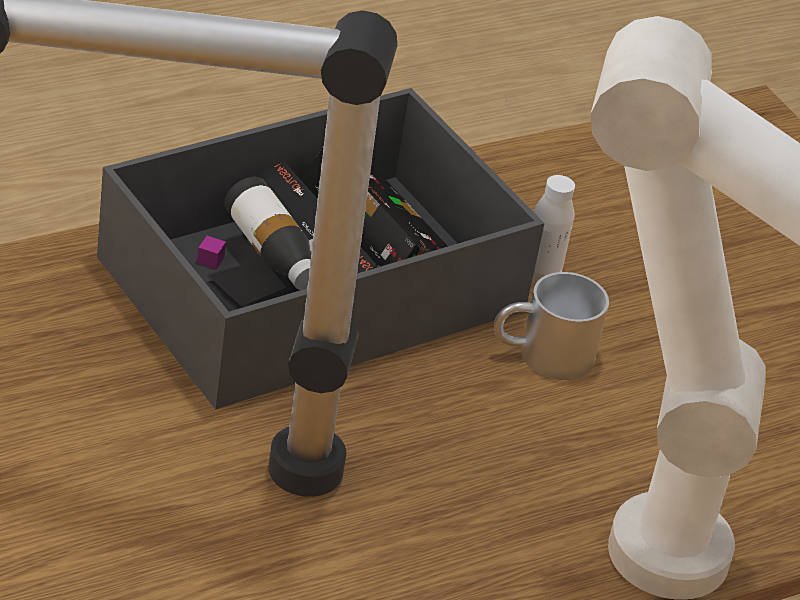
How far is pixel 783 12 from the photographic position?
448.7 cm

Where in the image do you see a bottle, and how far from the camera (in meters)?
(554,225), 2.557 meters

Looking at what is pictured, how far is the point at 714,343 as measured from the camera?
2.109 metres

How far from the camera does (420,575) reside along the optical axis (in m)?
2.253

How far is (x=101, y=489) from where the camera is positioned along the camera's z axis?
228.4cm

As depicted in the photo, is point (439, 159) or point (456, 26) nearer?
point (439, 159)

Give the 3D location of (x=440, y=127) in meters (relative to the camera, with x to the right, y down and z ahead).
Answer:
(0.044, -0.187, 2.609)

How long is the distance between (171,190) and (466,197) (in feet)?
1.050

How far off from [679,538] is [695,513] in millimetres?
35

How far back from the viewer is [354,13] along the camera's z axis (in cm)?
203.5

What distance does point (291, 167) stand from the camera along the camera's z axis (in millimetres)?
2616

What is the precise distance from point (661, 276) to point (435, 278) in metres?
0.425

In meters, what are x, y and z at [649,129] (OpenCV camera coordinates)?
(0.204, -0.139, 1.962)

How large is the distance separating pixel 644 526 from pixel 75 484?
1.778ft

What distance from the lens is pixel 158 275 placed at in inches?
95.41

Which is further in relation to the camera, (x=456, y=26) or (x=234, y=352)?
(x=456, y=26)

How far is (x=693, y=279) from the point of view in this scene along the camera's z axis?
2067mm

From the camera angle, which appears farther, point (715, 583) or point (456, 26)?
point (456, 26)
